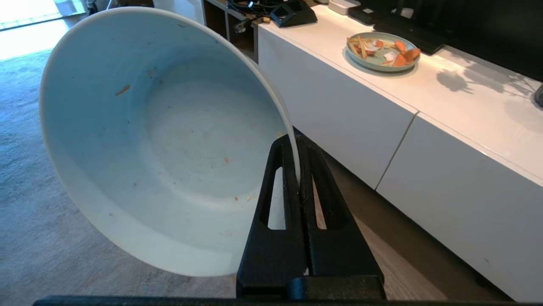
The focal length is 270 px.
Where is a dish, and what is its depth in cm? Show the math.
Pixel: (389, 54)
Edges: (347, 46), (419, 57)
Size in pixels = √((419 - 347)² + (57 - 46)²) = 73 px
True size ≈ 19.4 cm
Depth = focal length × true size / size in pixels = 270 × 19.4 / 73 = 71.8 cm
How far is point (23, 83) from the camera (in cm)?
134.4
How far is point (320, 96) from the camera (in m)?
0.83
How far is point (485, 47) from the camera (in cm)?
77.8
